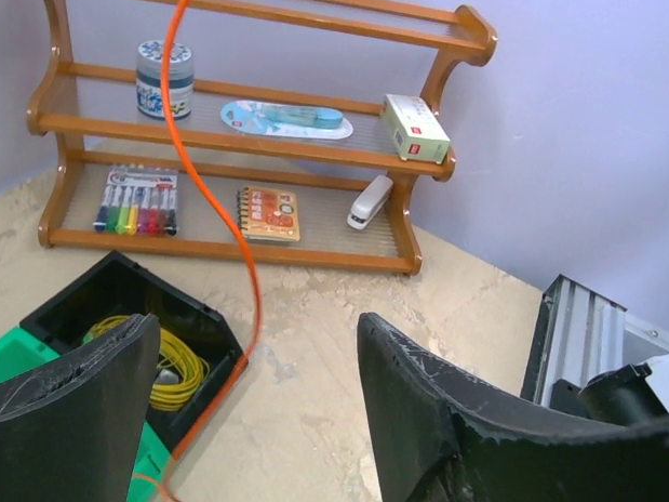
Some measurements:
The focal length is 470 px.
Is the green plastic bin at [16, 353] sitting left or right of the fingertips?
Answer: Left
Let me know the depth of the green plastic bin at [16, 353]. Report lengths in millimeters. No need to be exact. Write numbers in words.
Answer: Four hundred ten millimetres
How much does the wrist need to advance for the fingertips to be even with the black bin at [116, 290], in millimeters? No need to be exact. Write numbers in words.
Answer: Two hundred thirty-one millimetres
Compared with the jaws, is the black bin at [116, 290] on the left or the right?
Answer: Left
